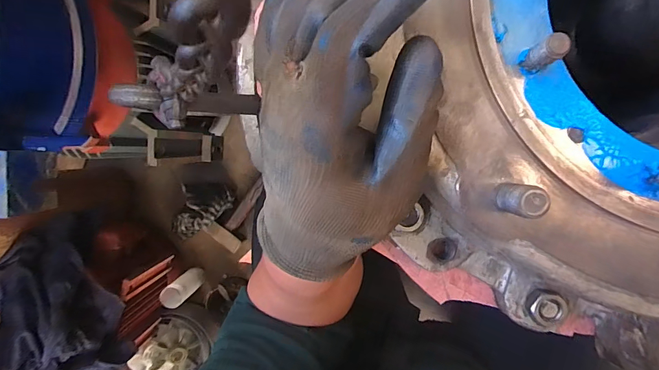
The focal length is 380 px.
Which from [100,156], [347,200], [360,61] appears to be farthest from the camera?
[100,156]

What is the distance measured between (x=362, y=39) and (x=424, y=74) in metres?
0.04

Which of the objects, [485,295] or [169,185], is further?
[169,185]

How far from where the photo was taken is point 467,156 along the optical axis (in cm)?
20.6

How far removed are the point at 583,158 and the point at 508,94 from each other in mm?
53

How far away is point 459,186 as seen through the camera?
20.8 cm

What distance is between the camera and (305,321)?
35.5 cm

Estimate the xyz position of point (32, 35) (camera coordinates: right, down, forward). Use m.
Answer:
(-0.271, -0.136, 0.344)

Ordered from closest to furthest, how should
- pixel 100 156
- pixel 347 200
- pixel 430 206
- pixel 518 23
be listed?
pixel 347 200, pixel 518 23, pixel 430 206, pixel 100 156

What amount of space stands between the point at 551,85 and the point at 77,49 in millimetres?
443

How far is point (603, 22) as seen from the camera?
0.824 feet

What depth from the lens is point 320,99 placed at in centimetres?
15.2

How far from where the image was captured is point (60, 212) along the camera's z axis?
685mm

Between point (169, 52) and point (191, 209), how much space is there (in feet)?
1.15

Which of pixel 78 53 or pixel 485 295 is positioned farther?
pixel 78 53

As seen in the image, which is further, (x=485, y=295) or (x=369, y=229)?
(x=485, y=295)

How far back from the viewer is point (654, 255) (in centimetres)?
20.1

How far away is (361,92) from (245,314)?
0.992 feet

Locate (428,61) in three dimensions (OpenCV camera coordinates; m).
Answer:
(0.044, -0.055, 0.168)

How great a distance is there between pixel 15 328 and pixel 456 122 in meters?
0.70

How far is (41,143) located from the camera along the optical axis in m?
0.40

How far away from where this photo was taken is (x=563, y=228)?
0.669ft

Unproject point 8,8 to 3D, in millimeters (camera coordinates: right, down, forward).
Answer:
(-270, -148, 318)
